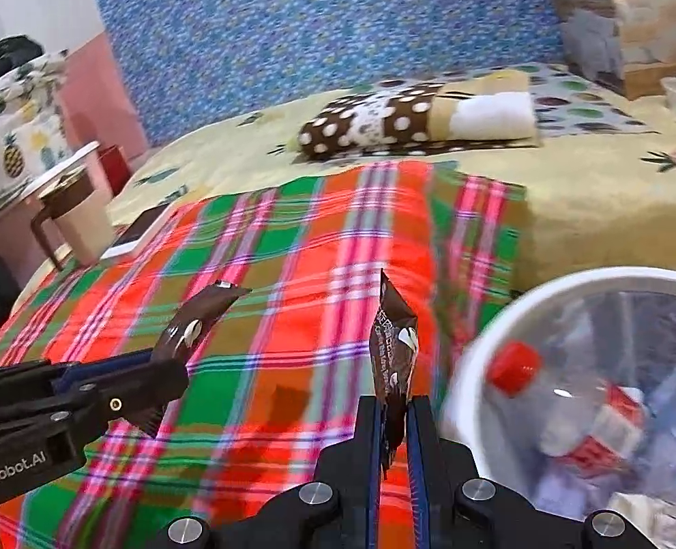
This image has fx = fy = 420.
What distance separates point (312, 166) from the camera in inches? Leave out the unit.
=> 33.6
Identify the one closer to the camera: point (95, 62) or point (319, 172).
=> point (319, 172)
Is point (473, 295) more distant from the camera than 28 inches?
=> No.
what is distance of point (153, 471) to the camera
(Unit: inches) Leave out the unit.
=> 8.7
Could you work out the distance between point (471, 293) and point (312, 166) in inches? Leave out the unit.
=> 20.3
